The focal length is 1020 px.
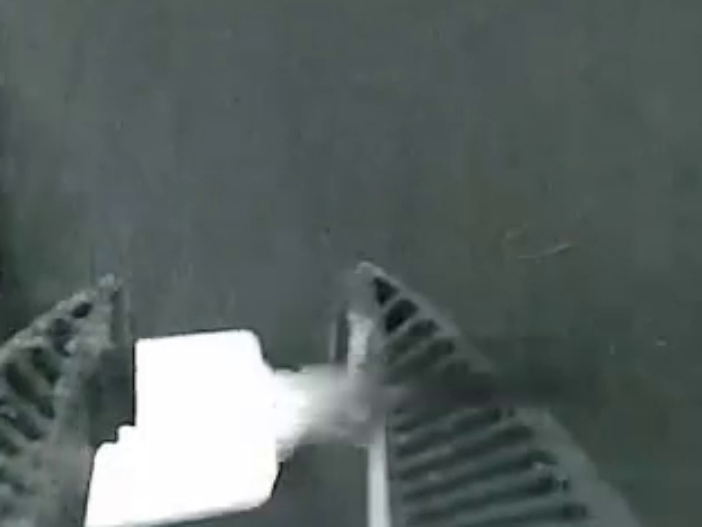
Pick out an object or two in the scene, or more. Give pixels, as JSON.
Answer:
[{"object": "white block", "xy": [185, 436]}]

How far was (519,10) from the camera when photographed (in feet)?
0.81

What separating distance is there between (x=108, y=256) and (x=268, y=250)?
0.03 m

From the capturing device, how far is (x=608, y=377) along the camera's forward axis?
0.723 ft

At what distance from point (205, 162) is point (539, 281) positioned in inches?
2.98

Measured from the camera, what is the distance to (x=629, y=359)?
0.730 feet

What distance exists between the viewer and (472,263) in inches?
8.78

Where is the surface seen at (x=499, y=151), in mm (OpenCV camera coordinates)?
(33, -25, 233)

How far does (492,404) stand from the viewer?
10.8cm

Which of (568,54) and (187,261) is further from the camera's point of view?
(568,54)

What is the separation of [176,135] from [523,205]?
78 millimetres

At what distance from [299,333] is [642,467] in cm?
7.2

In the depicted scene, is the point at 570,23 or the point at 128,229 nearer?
the point at 128,229

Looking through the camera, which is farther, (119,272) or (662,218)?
(662,218)

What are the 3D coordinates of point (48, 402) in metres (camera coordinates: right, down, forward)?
(-0.032, 0.015, 0.108)

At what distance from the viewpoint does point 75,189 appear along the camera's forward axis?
0.694 feet

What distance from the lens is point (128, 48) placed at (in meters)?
0.23

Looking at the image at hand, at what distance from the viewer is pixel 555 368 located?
21.8cm
